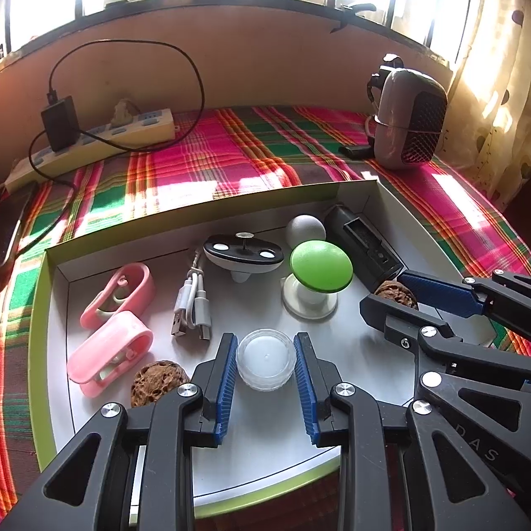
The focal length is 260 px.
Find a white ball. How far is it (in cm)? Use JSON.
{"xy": [304, 228], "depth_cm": 15.4}
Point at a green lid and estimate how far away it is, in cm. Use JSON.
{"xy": [318, 264], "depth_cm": 12.6}
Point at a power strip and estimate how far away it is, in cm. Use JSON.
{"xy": [154, 126], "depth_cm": 25.2}
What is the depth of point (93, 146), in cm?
23.1
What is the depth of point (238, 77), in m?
0.333
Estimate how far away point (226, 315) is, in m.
0.140
